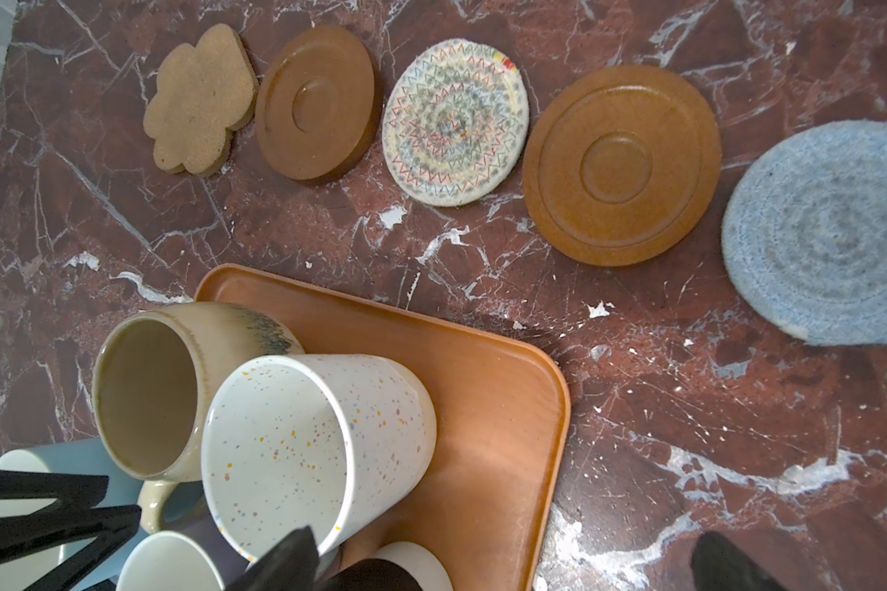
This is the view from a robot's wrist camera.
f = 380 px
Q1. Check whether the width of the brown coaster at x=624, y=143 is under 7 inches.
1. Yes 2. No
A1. 1

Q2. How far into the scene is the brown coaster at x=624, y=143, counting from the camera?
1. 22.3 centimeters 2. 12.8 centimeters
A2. 1

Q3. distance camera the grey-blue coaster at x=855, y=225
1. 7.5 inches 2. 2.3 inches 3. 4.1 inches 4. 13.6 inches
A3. 1

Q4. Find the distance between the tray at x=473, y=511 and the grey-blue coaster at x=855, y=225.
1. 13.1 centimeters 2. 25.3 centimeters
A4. 2

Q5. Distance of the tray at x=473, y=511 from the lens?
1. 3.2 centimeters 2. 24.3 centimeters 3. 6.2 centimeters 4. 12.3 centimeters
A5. 2

